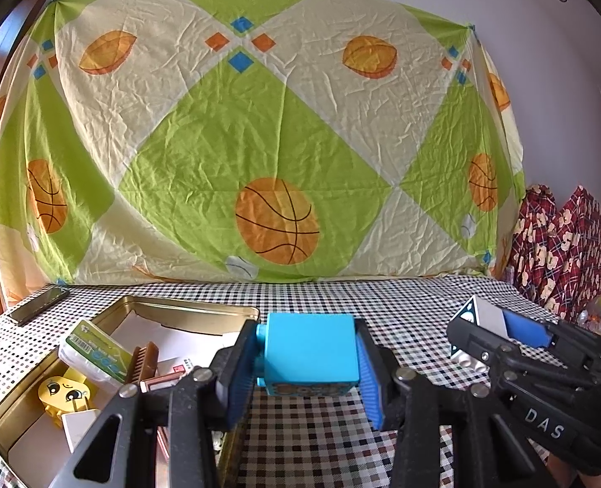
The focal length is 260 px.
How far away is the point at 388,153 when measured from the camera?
1.572 feet

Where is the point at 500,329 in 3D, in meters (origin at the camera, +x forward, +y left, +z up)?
(0.126, -0.134, -0.054)

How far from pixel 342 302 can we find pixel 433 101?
0.51 meters

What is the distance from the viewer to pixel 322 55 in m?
0.41

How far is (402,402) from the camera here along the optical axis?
0.06 meters

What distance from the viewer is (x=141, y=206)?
40.6 cm

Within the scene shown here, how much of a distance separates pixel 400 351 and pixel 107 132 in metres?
0.61

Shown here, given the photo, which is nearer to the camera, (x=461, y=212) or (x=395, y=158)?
(x=395, y=158)

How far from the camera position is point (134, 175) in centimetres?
38.3

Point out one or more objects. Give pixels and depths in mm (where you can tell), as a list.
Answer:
- green label [94,352]: 161 mm
- white plug [78,427]
- phone [38,305]
- gold tin [193,306]: 294 mm
- bright blue toy block [311,352]: 94 mm
- brown comb [143,362]: 180 mm

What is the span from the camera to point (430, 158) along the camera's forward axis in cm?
50.3

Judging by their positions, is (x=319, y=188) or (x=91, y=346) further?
(x=319, y=188)

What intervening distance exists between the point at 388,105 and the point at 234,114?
309 millimetres

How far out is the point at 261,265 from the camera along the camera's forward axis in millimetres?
478

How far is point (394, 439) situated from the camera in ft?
0.52

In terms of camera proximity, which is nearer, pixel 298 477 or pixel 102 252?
pixel 298 477

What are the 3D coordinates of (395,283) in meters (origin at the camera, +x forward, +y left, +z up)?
(0.529, -0.207, -0.084)

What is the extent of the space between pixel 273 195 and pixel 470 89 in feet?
2.04
